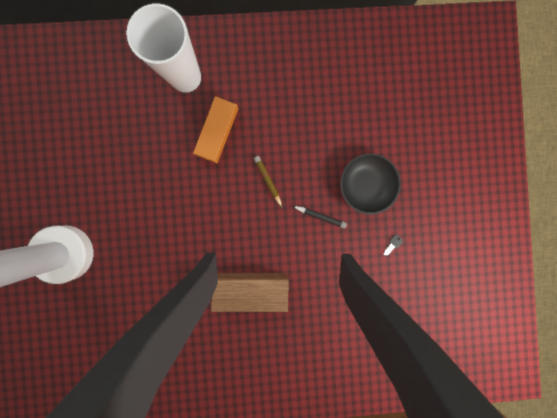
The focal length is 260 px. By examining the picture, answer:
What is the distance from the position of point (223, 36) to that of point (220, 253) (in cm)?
35.7

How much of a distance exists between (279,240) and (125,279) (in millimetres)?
260

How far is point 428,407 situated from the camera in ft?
0.24

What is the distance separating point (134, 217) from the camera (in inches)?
16.66

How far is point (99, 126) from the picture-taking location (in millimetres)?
420

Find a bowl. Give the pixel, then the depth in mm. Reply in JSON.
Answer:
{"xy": [371, 183], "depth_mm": 431}

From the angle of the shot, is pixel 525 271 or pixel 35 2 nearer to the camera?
pixel 525 271

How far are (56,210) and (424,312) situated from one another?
63.3cm

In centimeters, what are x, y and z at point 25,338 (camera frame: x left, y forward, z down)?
(41.1, 42.0, 20.9)

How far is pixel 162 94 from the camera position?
42.3 cm

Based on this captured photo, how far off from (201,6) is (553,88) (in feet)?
5.52

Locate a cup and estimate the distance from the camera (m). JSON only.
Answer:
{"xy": [161, 43], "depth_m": 0.371}

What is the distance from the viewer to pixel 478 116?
440 millimetres

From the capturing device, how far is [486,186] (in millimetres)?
441

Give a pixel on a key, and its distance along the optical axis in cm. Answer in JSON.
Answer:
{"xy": [393, 244], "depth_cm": 43.4}

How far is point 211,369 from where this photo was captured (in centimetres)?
43.0

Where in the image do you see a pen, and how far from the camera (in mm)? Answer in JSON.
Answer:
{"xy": [267, 179], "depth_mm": 420}

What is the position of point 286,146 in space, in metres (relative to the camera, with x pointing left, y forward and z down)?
(-0.012, 0.430, -0.103)

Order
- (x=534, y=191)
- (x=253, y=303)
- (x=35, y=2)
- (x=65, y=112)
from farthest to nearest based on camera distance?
1. (x=534, y=191)
2. (x=35, y=2)
3. (x=65, y=112)
4. (x=253, y=303)

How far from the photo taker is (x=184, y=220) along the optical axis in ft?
1.40

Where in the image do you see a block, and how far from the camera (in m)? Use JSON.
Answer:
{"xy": [251, 292], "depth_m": 0.390}

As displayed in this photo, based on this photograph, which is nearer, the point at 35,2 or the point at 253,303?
the point at 253,303
